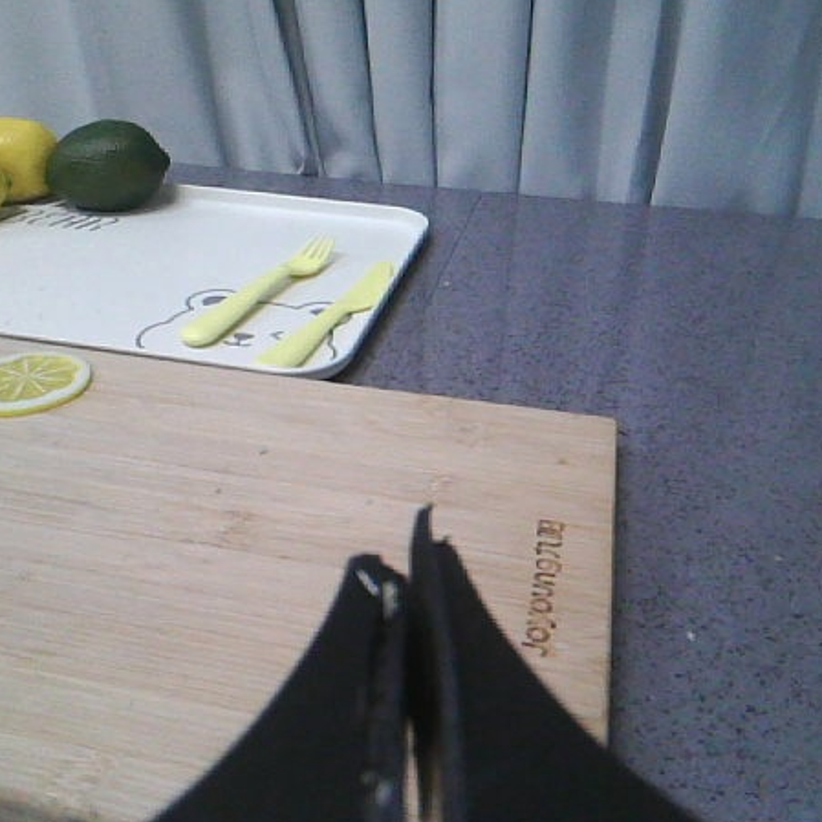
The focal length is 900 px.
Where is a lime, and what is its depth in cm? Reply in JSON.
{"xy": [107, 165], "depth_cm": 66.1}
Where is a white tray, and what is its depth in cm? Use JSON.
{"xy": [50, 273], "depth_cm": 59.3}
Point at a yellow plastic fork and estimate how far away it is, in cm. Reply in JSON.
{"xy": [204, 330], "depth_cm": 51.4}
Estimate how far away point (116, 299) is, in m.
0.559
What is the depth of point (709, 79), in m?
0.684
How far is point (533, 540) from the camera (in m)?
0.346
